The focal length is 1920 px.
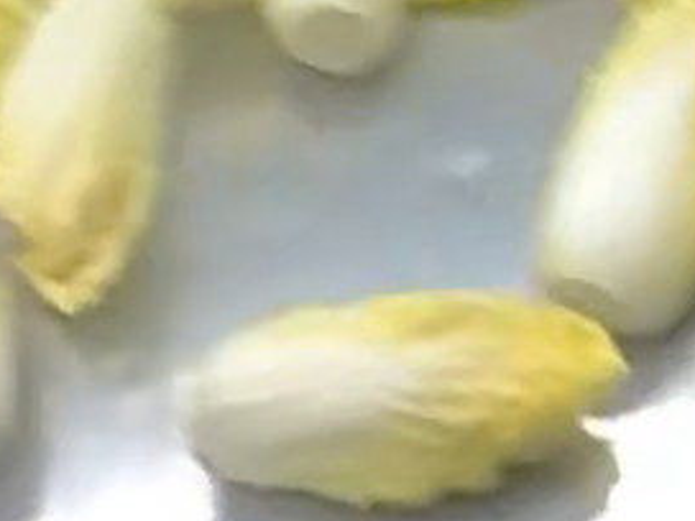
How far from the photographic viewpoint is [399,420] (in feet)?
1.693

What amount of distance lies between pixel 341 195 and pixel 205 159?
0.157 feet

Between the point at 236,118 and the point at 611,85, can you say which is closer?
the point at 611,85

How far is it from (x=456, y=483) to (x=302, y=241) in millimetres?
120

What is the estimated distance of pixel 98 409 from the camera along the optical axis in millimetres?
572

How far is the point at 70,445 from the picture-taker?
56.9 centimetres

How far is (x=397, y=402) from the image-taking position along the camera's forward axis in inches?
20.29

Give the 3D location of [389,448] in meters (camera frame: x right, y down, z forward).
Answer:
(0.012, 0.050, 0.518)

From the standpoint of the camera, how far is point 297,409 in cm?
51.8

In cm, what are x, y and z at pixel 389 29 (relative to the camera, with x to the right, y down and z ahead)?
(1.4, -7.7, 64.1)

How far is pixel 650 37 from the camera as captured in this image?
1.879 feet

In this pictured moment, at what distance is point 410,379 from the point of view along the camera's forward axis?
51.6cm

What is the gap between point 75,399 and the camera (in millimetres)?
575

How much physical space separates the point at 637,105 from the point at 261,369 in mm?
136

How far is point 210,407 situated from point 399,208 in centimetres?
11.8

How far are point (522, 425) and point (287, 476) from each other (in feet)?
0.212

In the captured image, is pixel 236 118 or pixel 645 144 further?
pixel 236 118

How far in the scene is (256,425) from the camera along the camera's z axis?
1.711ft

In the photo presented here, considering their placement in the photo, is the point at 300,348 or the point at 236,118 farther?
the point at 236,118

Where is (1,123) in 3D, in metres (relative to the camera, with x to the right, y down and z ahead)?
(-0.108, -0.043, 0.617)
